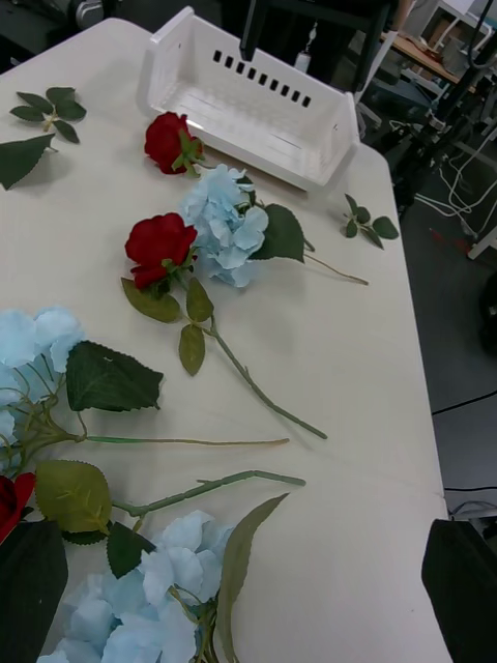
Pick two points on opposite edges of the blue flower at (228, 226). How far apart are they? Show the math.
Real size ≈ 14.3 cm
Endpoints: (208, 174), (250, 280)
Apparent size = sqrt((250 - 208)^2 + (280 - 174)^2) = 114 px
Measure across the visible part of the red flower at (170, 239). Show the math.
Real size ≈ 7.8 cm
Endpoints: (131, 259), (194, 228)
Apparent size = sqrt((194 - 131)^2 + (259 - 228)^2) = 70 px
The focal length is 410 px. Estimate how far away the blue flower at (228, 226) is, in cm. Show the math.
Distance = focal length * real size / apparent size = 410 * 14.3 / 114 = 51.4 cm
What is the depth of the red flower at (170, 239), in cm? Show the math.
Distance = focal length * real size / apparent size = 410 * 7.8 / 70 = 45.7 cm
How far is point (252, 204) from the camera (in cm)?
52.4
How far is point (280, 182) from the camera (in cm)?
74.1
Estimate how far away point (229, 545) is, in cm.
27.9
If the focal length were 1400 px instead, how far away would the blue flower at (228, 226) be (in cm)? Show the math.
Distance = focal length * real size / apparent size = 1400 * 14.3 / 114 = 175.6 cm
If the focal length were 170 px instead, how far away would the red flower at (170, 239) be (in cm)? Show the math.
Distance = focal length * real size / apparent size = 170 * 7.8 / 70 = 18.9 cm
